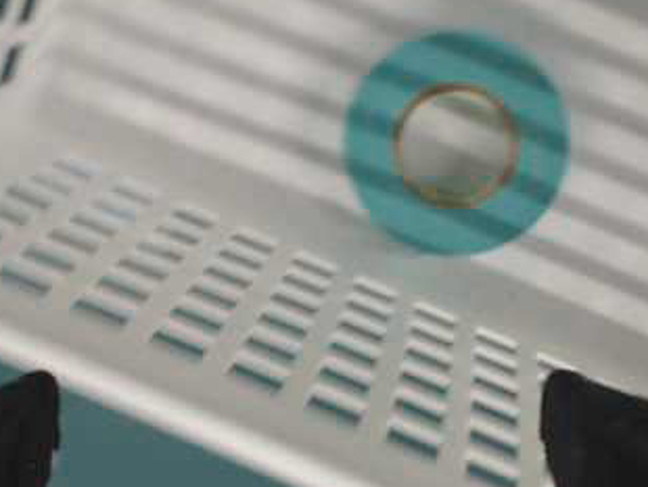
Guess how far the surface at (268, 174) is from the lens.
0.34 m.

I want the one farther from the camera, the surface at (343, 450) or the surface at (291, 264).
The surface at (291, 264).

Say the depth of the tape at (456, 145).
0.34 m.

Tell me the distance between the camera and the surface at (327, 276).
0.34 m.

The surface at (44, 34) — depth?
0.34 m.

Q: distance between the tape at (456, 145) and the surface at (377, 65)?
0.03 m.

